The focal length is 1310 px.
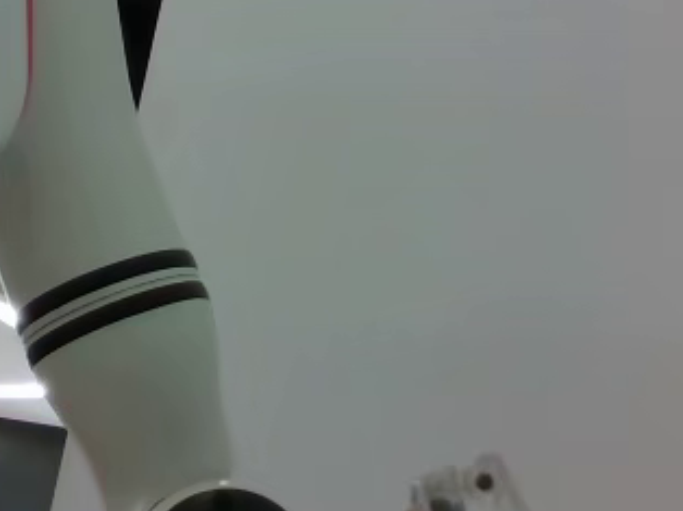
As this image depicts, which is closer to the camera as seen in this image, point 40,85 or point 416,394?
point 40,85

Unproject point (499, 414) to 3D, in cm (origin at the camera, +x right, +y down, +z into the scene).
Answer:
(9.0, 9.1, 76.8)

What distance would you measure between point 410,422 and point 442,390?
0.027 metres

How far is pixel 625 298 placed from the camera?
78.2 cm

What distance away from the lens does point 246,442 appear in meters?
0.767

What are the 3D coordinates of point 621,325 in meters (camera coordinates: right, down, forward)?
(0.160, 0.040, 0.778)

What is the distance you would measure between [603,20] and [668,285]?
17.0 cm

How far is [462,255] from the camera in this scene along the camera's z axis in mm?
792

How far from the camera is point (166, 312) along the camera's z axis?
0.451m

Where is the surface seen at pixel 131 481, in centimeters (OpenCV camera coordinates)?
(-7.1, 7.7, 44.5)

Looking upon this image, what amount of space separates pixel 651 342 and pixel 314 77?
0.843ft

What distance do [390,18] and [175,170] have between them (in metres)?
0.167

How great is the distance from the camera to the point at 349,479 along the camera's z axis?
0.760 meters

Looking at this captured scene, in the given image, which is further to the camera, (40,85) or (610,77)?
(610,77)

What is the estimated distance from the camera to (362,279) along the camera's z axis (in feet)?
2.594

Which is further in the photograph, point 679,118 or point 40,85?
point 679,118

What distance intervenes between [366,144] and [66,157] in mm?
388

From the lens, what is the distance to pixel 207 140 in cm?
81.9

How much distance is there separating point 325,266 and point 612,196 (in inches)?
6.85

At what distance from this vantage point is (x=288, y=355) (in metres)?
0.780

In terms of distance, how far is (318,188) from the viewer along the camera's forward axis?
31.78 inches
